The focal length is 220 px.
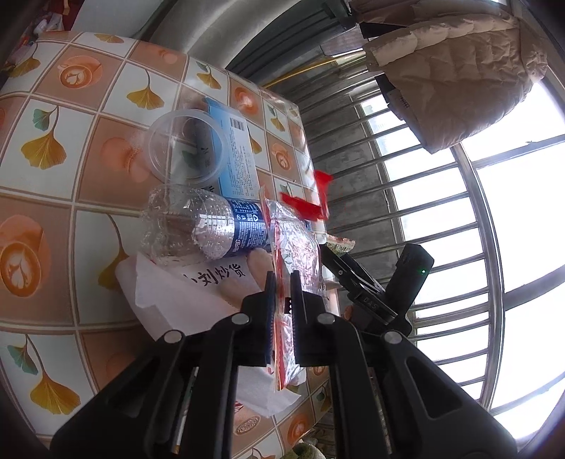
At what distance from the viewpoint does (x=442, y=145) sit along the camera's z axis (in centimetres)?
61.3

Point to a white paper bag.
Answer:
(177, 293)

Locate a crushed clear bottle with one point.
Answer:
(212, 226)

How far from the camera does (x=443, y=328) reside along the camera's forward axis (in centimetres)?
82.6

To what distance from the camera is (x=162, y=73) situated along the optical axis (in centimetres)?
20.7

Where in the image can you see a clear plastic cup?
[187, 148]

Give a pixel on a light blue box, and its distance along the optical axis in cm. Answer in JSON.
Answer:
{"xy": [235, 159], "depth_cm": 25.1}

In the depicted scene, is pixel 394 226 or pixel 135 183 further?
pixel 394 226

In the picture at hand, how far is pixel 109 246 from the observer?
0.444ft

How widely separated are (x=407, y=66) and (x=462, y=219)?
685 millimetres

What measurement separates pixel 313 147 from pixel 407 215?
71.5 centimetres

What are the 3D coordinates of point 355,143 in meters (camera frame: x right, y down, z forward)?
(0.402, -0.458, 1.122)

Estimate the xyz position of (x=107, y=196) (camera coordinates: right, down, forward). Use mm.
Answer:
(-153, -25, 142)

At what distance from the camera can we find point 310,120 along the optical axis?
1349mm

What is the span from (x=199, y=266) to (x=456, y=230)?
100.6 cm

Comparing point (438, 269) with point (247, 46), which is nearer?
point (247, 46)

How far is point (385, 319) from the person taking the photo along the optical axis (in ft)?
0.700

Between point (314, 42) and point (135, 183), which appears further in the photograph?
point (314, 42)

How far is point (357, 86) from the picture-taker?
3.831ft

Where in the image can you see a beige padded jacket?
(452, 71)

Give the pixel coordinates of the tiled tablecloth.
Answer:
(71, 106)

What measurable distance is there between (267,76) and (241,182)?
73.3 cm

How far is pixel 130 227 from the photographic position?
0.513 feet
